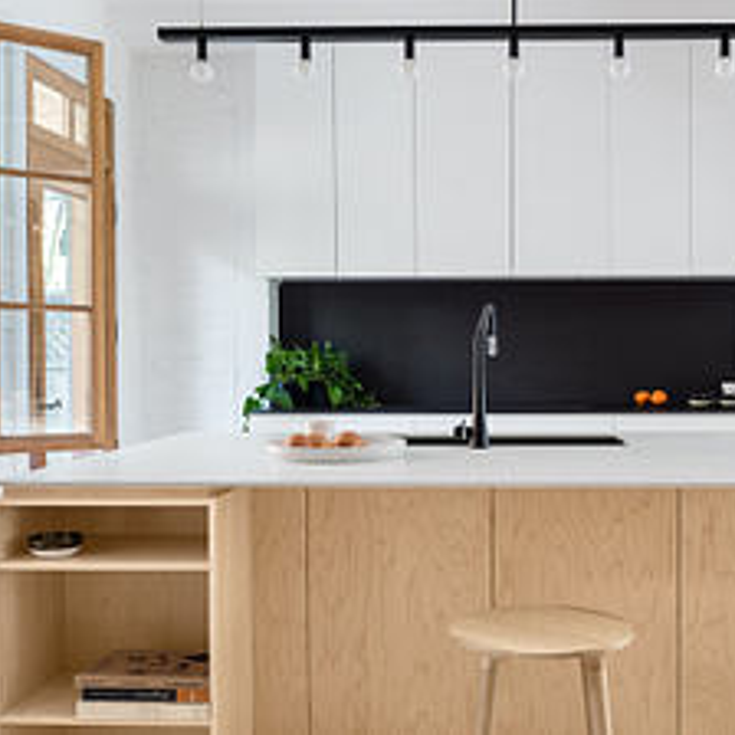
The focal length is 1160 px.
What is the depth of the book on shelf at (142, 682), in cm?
269.9
